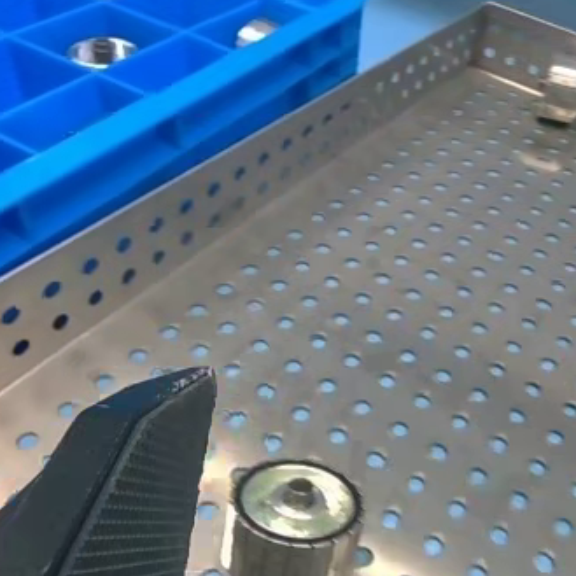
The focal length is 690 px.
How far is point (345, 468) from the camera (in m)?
0.23
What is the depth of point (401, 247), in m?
0.32
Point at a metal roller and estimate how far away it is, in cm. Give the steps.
Position in the image: (293, 527)
Edges: (227, 524), (355, 544)
Apparent size = √((355 − 227)² + (544 − 524)²) = 130 px
Real size ≈ 3.8 cm
Distance from the camera = focal length × real size / apparent size = 690 × 3.8 / 130 = 20.2 cm
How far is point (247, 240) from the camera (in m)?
0.31
